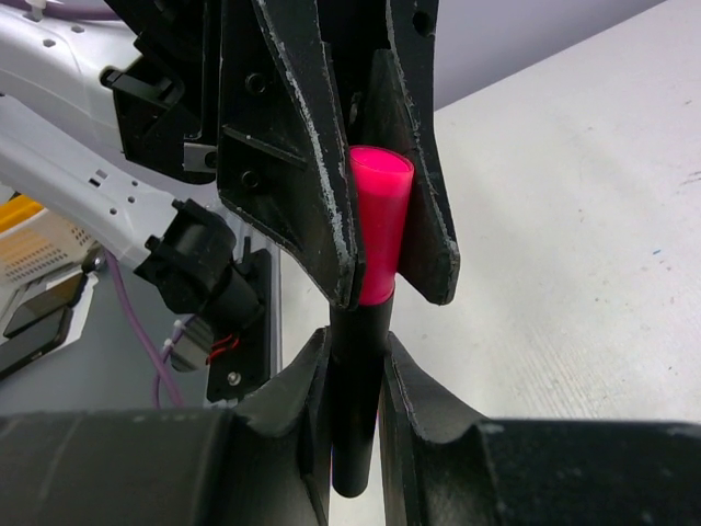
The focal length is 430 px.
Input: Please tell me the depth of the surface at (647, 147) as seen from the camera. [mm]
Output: about 415 mm
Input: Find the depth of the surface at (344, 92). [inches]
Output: about 5.5 in
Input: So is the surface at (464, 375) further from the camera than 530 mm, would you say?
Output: no
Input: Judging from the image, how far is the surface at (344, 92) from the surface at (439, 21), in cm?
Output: about 52.3 cm
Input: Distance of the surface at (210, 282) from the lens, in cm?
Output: about 40.0 cm
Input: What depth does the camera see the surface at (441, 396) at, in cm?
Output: about 8.9 cm
